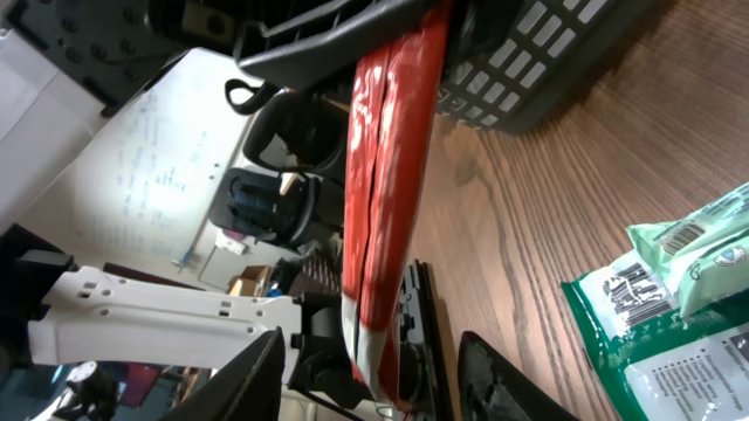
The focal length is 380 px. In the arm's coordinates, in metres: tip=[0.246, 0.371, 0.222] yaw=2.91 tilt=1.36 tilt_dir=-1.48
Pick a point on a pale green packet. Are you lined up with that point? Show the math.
Pale green packet: pixel (677, 247)
Spot straight below the gripper: below the image
Error right in the image ~ 0.033 m
Error up in the image ~ 0.095 m
Image right, in the arm's axes = (cos(yaw), sin(yaw)) = (cos(2.91), sin(2.91)) = (-0.973, 0.230)
Image up, in the arm's axes = (-sin(yaw), cos(yaw)) = (-0.230, -0.973)
Move = error right * image right + error up * image up = 0.033 * (-0.973, 0.230) + 0.095 * (-0.230, -0.973) = (-0.054, -0.085) m
Target = tip + move = (0.246, 0.371) + (-0.054, -0.085) = (0.192, 0.286) m
Length of the move = sqrt((-0.054)**2 + (-0.085)**2) = 0.101 m
Lined up (within 0.02 m)? 0.101 >= 0.02, so no
